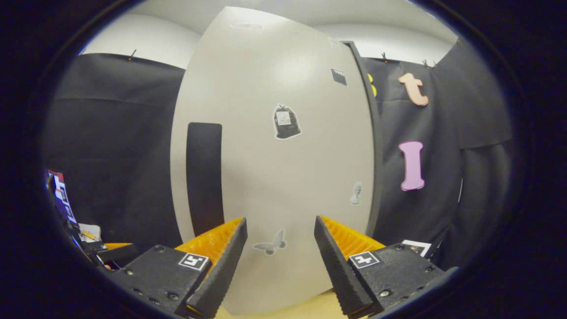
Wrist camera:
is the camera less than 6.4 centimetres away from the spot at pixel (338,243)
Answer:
Nope.
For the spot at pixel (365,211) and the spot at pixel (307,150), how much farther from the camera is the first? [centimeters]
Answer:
8.0
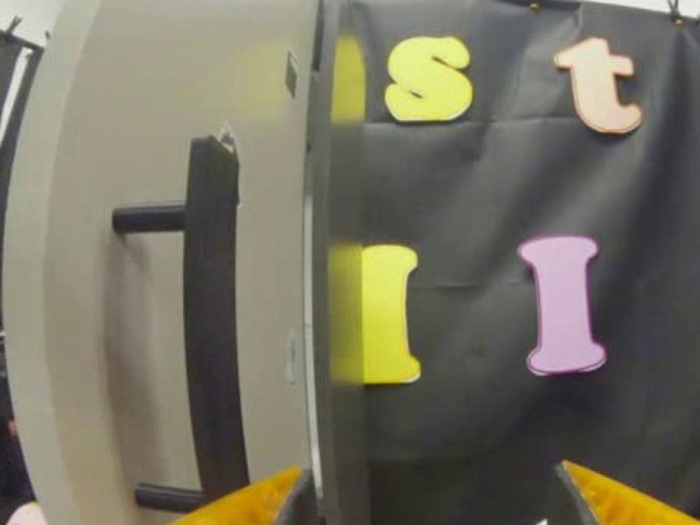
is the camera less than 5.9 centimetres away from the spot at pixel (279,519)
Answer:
Nope.
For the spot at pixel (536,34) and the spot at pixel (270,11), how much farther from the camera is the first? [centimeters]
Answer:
73.5
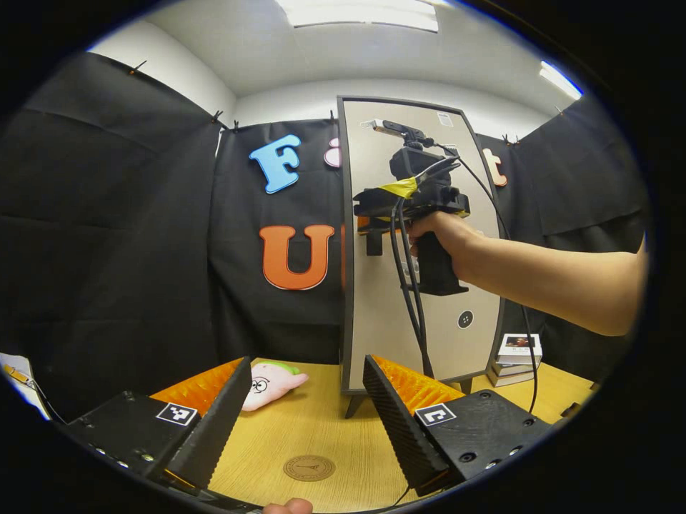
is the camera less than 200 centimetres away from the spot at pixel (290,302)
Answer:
Yep.
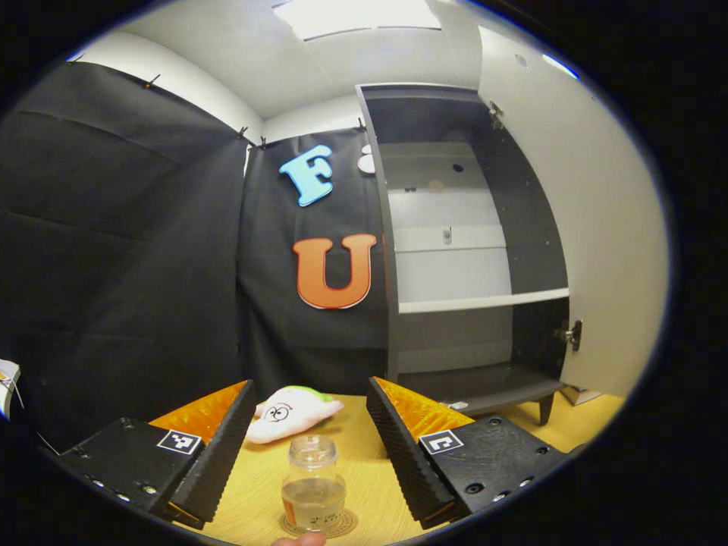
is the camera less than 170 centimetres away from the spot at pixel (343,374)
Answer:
Yep.
